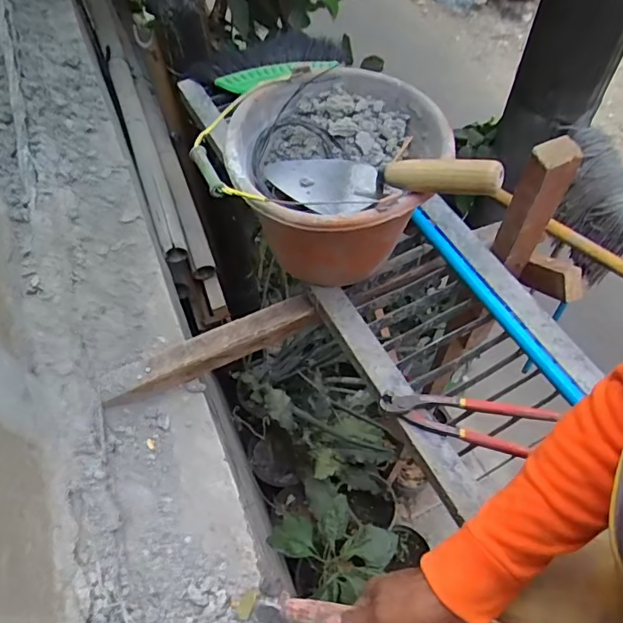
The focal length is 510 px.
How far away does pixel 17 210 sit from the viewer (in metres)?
0.801

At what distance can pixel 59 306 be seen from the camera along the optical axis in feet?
2.346

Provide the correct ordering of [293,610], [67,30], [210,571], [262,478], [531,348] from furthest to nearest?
[262,478] > [67,30] > [531,348] > [210,571] > [293,610]

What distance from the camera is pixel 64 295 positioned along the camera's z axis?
0.739 meters

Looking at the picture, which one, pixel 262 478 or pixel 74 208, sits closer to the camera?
pixel 74 208

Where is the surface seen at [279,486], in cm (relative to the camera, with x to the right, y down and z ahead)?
(-12.5, 69.7, 202.7)

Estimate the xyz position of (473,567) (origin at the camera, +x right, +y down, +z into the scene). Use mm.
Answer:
(141, 223, 444)

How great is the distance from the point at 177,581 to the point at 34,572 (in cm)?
19.7

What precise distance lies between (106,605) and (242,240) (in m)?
1.443

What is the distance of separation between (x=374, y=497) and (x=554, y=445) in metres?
1.629

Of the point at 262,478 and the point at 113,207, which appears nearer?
the point at 113,207

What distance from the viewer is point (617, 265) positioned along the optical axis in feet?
2.572

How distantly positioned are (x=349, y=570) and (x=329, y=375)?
0.820 m

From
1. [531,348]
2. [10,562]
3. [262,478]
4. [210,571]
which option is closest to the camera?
[10,562]

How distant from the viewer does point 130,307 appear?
837 millimetres

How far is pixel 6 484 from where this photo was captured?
1.507ft

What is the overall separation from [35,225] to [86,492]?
412 mm

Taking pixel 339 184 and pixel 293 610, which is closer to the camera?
pixel 293 610

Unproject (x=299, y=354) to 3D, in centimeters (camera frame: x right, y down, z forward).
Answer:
(-4.8, 17.3, 204.8)

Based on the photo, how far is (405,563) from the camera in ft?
6.064

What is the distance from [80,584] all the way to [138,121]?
1.070 meters

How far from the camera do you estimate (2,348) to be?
0.562m

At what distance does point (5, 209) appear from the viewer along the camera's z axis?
80.1cm
